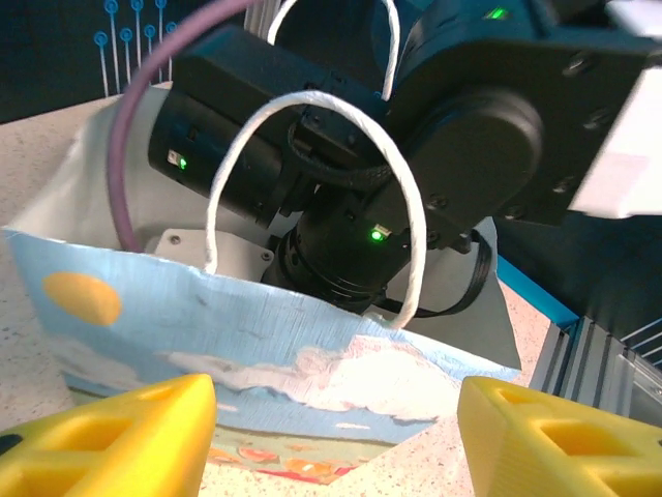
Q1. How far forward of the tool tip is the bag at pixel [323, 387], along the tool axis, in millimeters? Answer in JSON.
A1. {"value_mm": 61}

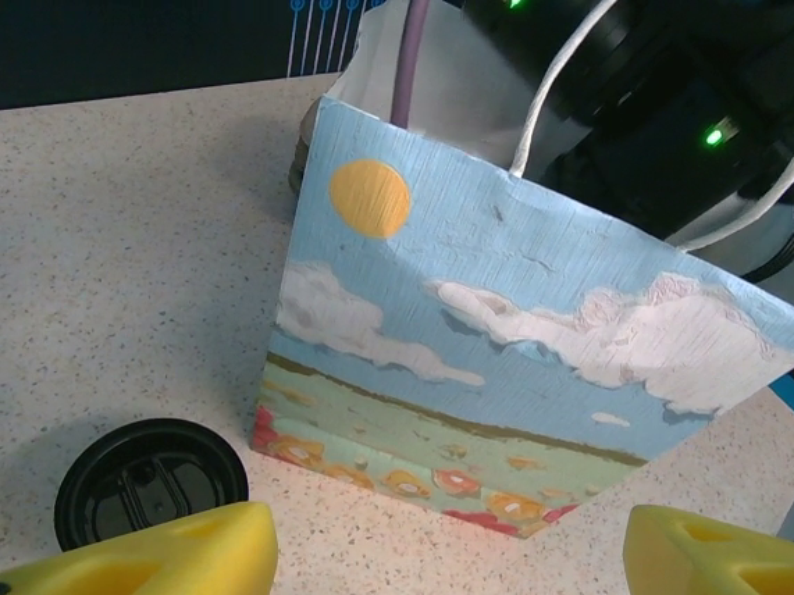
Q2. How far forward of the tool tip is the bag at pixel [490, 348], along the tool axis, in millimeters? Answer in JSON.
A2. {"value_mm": 134}

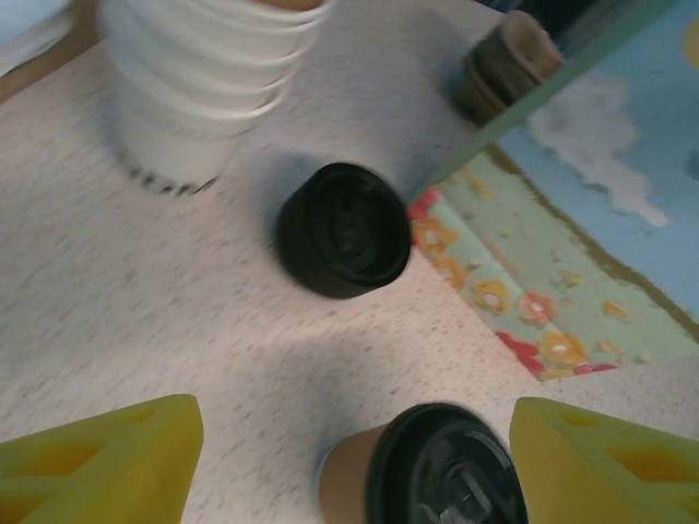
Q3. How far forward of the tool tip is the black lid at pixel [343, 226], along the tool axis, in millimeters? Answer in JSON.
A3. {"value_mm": 209}

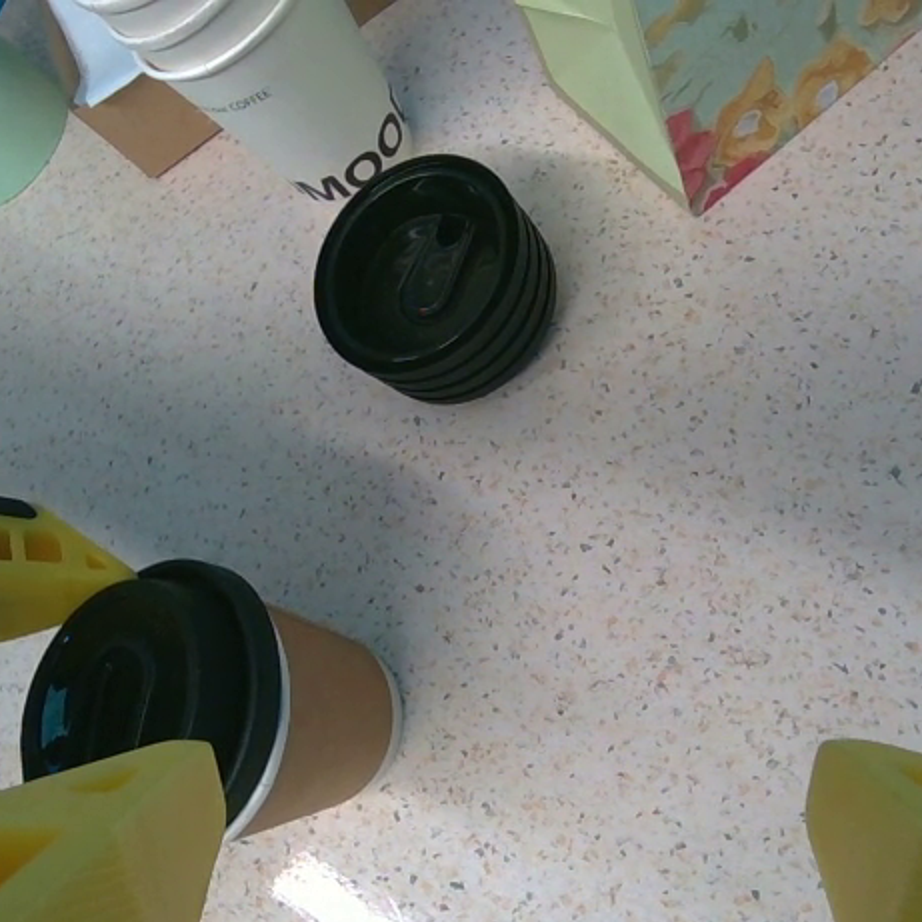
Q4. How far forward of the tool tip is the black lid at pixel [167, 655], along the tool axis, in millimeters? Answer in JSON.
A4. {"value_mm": 106}

